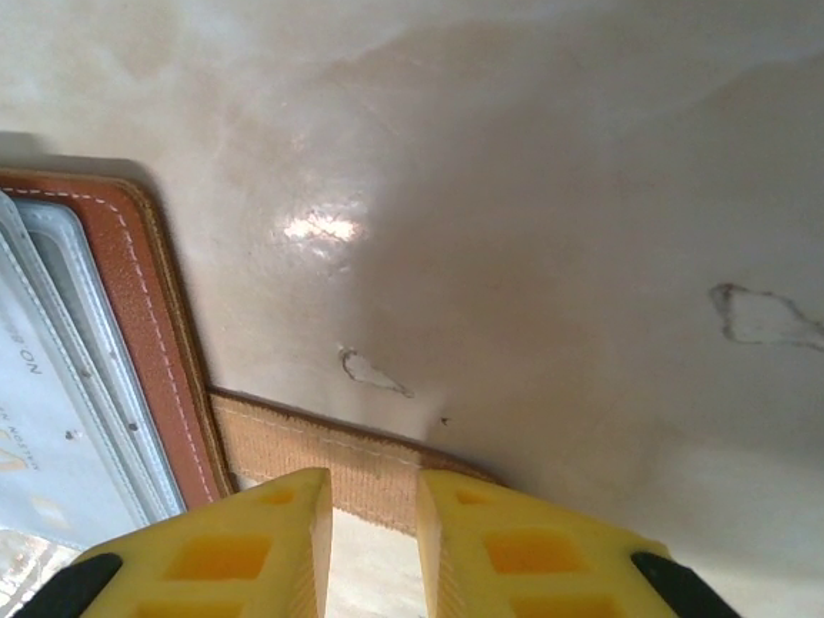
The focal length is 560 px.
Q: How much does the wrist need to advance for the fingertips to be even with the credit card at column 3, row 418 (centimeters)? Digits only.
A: 2.3
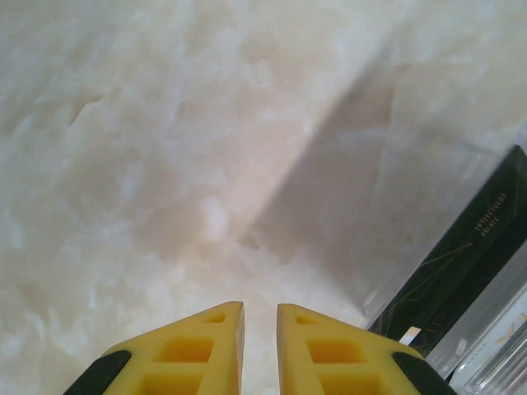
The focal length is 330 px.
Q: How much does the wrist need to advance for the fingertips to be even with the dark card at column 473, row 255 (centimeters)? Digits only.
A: 2.5
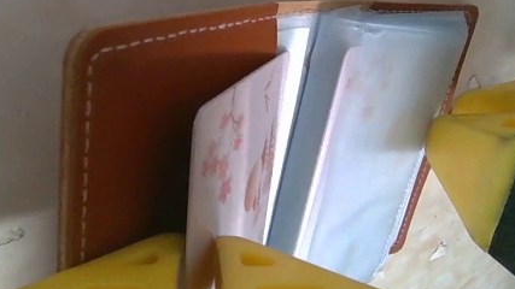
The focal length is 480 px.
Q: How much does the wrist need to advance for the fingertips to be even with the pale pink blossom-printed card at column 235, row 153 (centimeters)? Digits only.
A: 1.0
